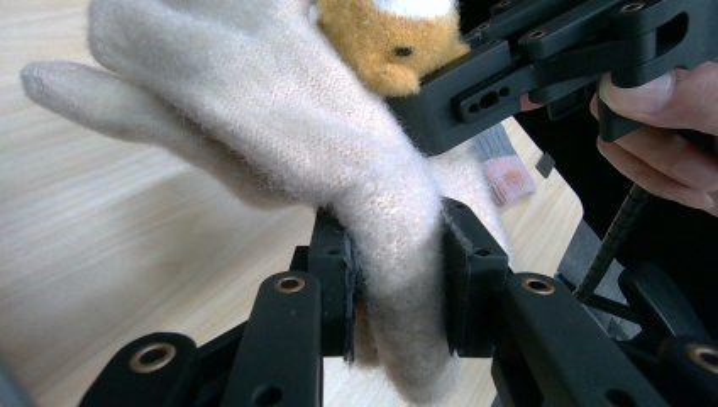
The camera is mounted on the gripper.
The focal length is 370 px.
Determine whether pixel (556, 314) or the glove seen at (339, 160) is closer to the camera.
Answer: pixel (556, 314)
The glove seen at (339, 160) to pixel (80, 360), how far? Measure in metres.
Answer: approx. 0.190 m
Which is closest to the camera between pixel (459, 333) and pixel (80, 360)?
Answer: pixel (459, 333)
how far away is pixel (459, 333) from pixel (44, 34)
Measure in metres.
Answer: approx. 0.323 m
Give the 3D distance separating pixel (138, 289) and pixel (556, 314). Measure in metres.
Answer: approx. 0.227 m
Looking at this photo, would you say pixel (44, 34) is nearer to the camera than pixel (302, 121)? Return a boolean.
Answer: false
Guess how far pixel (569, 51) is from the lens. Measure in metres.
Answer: approx. 0.097 m
